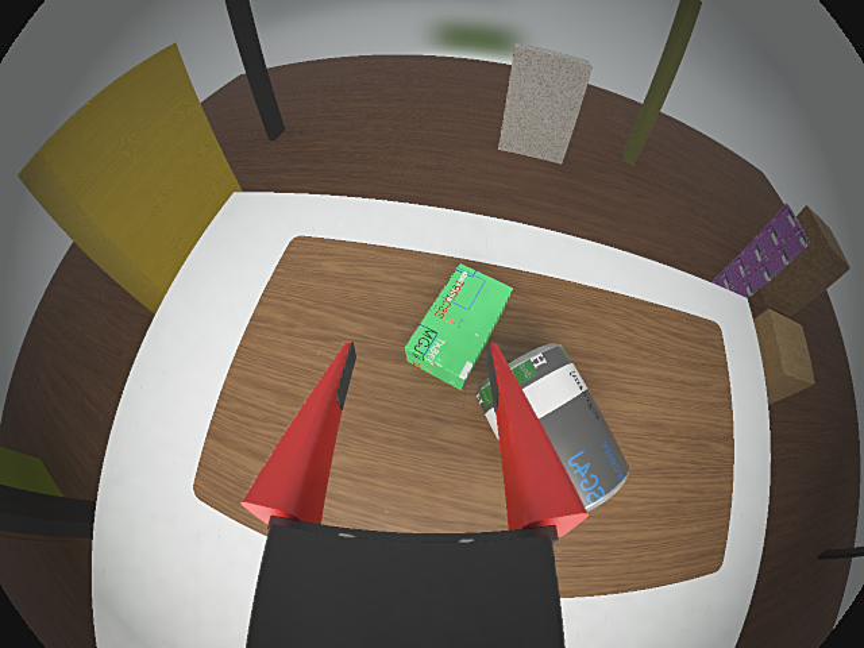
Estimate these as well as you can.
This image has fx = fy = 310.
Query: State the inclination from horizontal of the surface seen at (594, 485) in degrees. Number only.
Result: 10
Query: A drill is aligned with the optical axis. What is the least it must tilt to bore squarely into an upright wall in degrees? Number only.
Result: 63
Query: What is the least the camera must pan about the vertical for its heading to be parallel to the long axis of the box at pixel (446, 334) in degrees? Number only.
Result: 29
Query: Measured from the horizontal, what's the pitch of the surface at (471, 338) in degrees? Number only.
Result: 0
